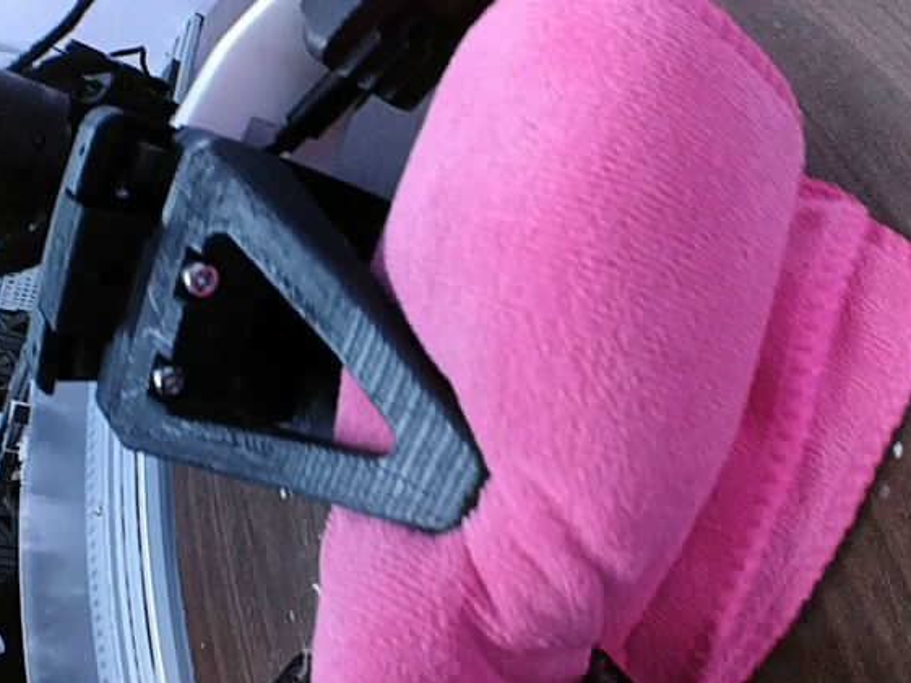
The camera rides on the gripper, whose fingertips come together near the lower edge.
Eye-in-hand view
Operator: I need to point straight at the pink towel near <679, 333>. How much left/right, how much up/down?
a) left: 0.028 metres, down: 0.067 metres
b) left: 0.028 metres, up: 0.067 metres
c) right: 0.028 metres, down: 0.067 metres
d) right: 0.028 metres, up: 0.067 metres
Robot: d)
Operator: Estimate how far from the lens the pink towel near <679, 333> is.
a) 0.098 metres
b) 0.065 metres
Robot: b)
